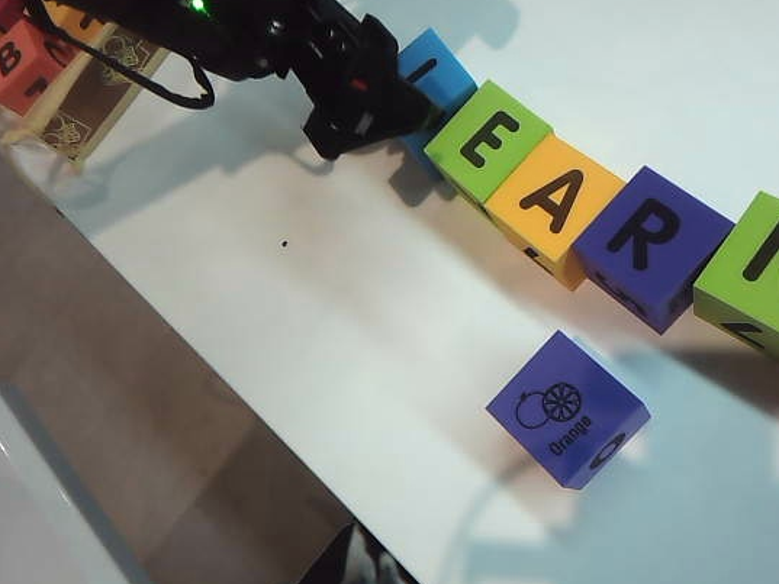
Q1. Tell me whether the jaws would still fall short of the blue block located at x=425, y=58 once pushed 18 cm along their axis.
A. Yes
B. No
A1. A.

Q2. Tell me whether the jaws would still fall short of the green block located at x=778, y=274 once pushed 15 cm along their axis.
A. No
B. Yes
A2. B.

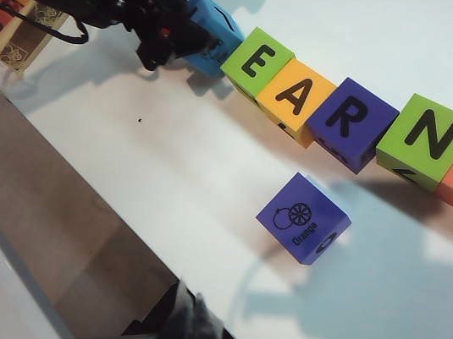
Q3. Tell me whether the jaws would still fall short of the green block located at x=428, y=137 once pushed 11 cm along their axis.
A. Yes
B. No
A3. A.

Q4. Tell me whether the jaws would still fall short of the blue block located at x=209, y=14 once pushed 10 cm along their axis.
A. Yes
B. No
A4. A.

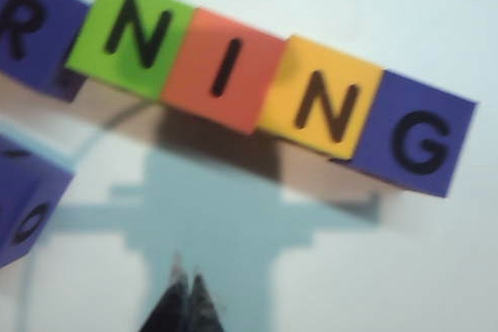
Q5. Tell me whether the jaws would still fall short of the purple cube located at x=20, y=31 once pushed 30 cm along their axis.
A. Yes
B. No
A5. B.

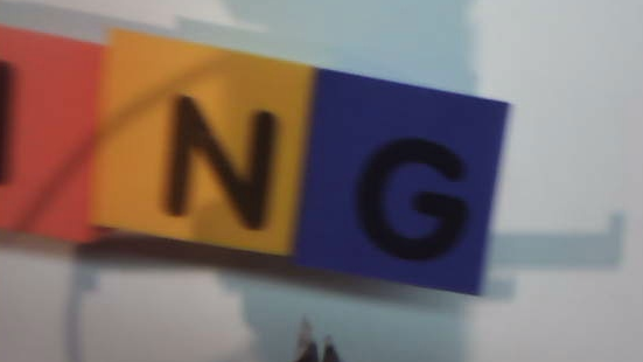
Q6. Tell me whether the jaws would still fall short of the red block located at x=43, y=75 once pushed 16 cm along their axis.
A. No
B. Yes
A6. A.

